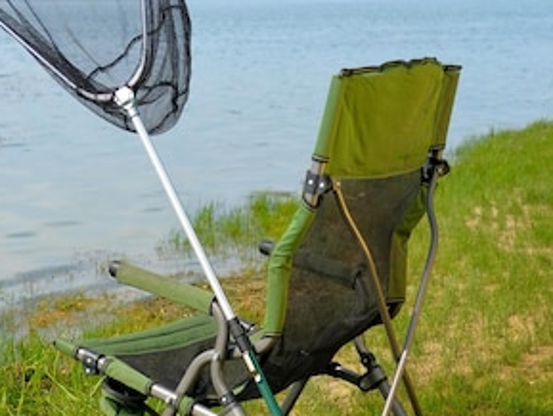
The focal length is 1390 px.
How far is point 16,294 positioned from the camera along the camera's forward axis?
941cm

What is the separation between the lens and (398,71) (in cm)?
359

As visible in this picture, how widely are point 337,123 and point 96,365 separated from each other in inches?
38.6

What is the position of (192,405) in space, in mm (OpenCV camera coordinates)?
(-220, 516, 3618)

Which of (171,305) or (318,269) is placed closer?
(318,269)

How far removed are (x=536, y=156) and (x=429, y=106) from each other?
887cm

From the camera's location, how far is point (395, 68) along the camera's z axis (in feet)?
11.7

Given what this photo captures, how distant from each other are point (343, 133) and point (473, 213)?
654 centimetres

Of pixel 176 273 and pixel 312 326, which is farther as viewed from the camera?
pixel 176 273

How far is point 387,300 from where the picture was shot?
4003 mm

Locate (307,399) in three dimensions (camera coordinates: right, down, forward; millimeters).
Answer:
(127, 795, 5785)

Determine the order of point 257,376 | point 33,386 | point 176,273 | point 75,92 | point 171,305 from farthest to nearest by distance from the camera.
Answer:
point 176,273 > point 171,305 > point 33,386 > point 75,92 > point 257,376

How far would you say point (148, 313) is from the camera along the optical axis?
8.33m

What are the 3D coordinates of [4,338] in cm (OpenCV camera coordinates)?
(-141, 68, 712)

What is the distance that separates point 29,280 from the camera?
991cm

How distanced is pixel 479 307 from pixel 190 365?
11.7ft

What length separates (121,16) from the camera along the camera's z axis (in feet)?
14.4

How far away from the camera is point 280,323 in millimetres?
3538

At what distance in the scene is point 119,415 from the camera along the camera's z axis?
3855 mm

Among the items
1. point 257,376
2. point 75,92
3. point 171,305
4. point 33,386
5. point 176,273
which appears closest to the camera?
point 257,376

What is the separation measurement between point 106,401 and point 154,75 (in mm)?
1056

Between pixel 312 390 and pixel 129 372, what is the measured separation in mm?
2308

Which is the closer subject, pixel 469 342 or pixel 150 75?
pixel 150 75
